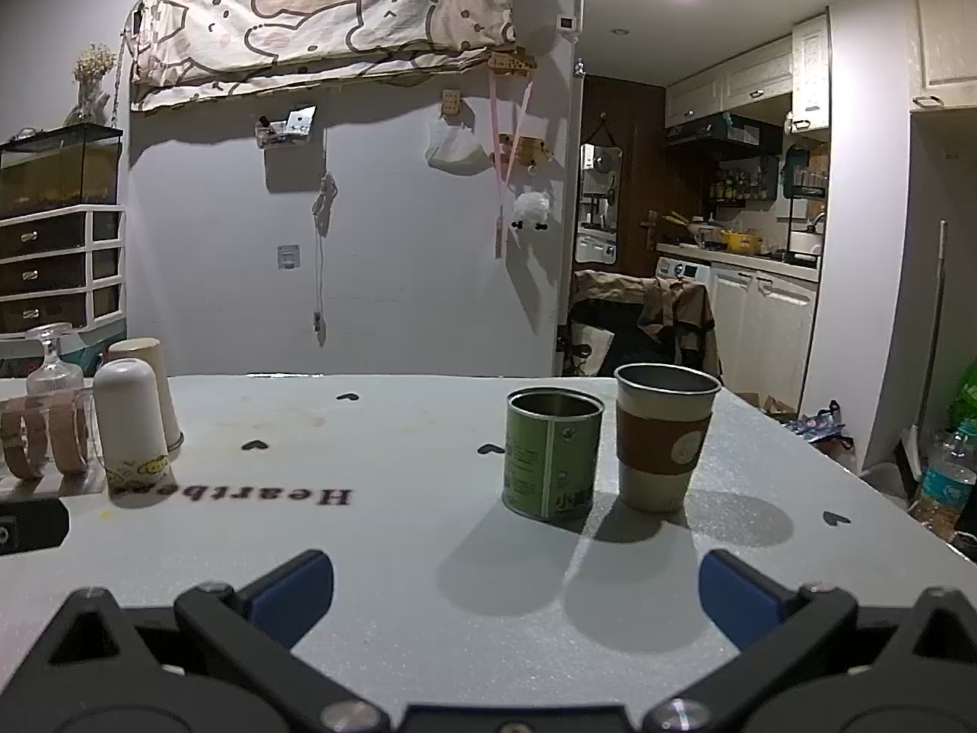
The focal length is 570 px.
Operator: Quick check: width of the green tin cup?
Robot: Best guess: 0.067 m.
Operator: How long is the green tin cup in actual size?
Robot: It's about 0.104 m long.
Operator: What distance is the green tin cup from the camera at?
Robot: 0.392 m.
